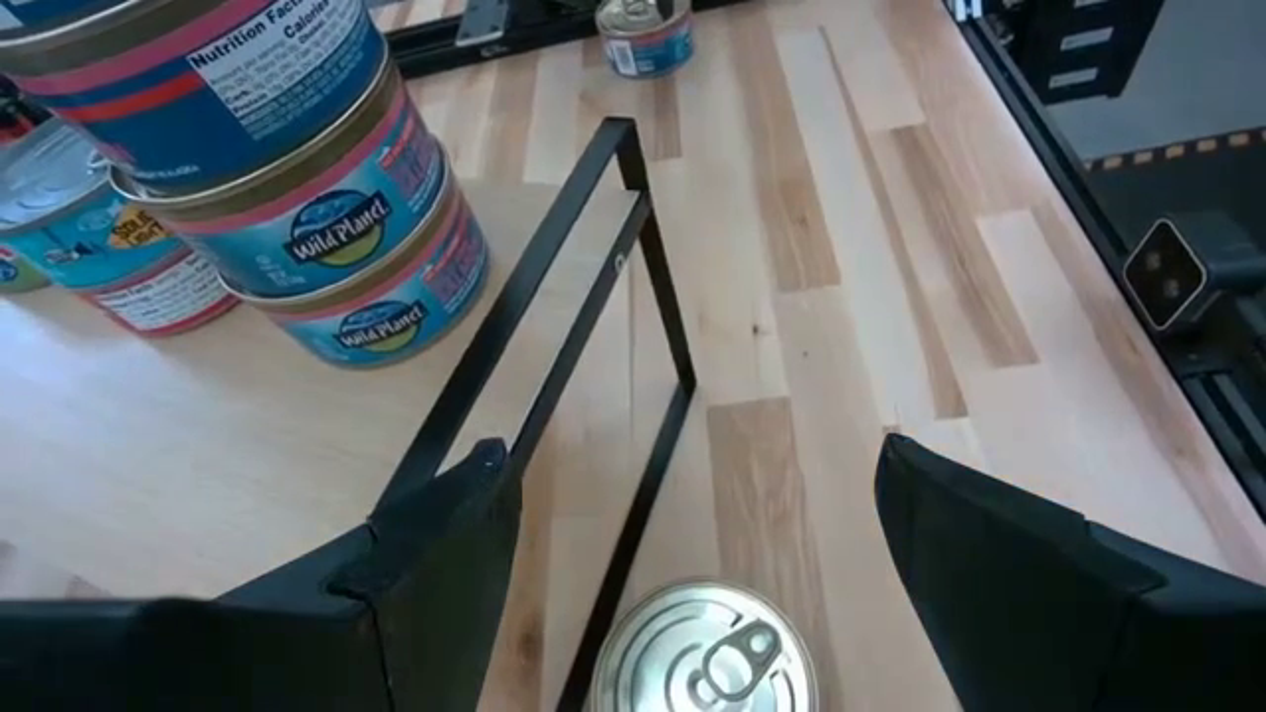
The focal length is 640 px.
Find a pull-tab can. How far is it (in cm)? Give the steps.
Position in the image: (707, 649)
Opposite edges: (604, 645), (804, 645)
Size in the image = 804 - 604 = 200 px
Real size ≈ 7.9 cm
Depth = focal length · real size / size in the image = 640 · 7.9 / 200 = 25.3 cm
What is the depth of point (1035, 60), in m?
0.64
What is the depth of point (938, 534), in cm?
8.6
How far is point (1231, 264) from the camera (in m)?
0.28
